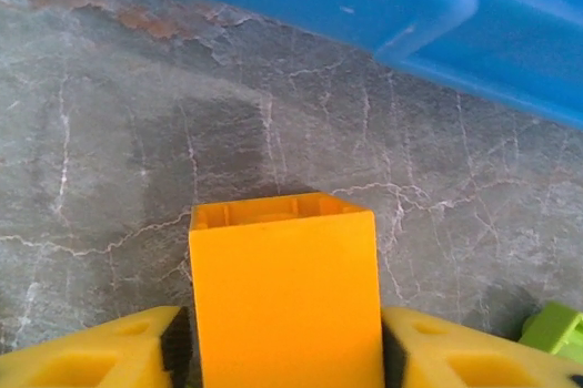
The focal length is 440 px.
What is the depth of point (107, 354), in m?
0.069
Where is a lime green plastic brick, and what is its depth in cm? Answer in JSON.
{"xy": [563, 332], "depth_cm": 10.3}
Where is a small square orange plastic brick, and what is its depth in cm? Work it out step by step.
Pixel: (284, 265)
Edge pixels: (197, 319), (379, 307)
Size in the image = sqrt((379 - 197)^2 + (319 - 307)^2) = 182 px
Actual size ≈ 3.2 cm
Depth = focal length * actual size / size in the image = 440 * 3.2 / 182 = 7.7 cm
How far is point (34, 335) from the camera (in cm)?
9.7
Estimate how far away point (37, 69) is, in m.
0.094
